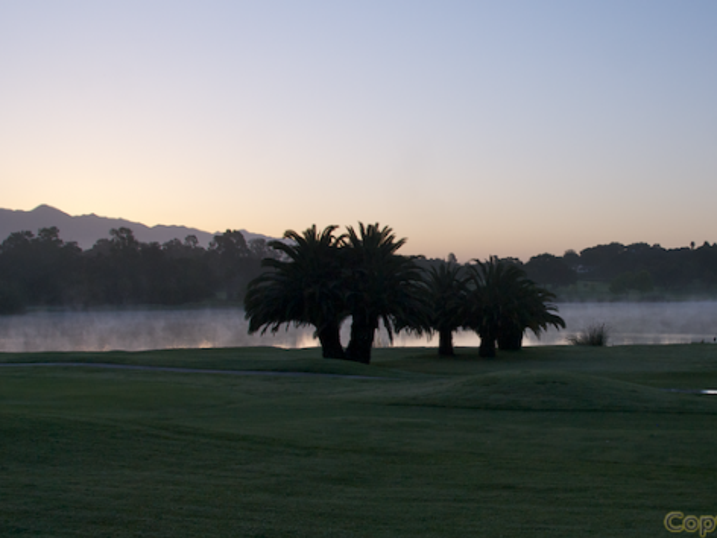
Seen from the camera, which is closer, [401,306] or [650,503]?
[650,503]

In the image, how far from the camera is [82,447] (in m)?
10.4

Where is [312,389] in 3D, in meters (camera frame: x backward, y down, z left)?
(-22.47, 3.49, 1.32)

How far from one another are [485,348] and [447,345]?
230 cm

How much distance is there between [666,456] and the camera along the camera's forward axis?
11.2 meters

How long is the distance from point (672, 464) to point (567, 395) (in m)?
7.45

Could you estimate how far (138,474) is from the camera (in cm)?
916

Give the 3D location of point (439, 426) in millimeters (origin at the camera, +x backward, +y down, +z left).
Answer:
(-14376, 2944, -1536)

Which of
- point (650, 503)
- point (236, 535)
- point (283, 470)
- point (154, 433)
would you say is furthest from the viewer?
point (154, 433)

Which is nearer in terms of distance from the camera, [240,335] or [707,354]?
[707,354]

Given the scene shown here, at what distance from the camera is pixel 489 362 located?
3967 cm

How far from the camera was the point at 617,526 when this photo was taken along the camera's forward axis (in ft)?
24.1

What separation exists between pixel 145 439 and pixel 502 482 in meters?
5.11

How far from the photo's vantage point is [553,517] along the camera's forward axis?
25.1 ft

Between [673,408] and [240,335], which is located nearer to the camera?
[673,408]

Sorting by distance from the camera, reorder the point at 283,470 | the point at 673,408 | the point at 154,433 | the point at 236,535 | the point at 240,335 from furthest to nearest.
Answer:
the point at 240,335 > the point at 673,408 > the point at 154,433 > the point at 283,470 > the point at 236,535

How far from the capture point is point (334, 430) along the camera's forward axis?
1333 cm

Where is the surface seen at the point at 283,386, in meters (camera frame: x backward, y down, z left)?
(-22.99, 3.47, 2.19)

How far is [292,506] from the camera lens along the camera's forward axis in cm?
790

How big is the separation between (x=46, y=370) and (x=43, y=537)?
22839 millimetres

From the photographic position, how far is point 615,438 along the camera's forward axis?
12.8 m

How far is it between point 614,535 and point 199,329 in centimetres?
7526

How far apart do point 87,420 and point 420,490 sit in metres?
5.76
